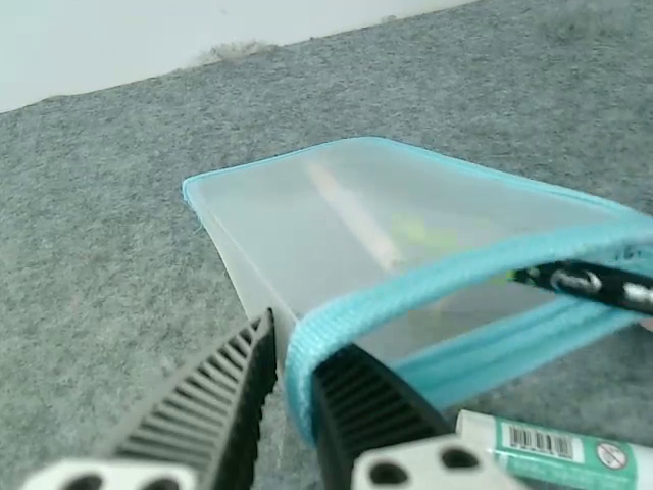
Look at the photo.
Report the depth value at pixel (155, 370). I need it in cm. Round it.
21

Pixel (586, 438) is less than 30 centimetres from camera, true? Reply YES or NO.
YES

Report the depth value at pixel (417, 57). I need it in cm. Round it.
36

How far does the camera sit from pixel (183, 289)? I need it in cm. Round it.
24

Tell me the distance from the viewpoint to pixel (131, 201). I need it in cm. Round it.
29

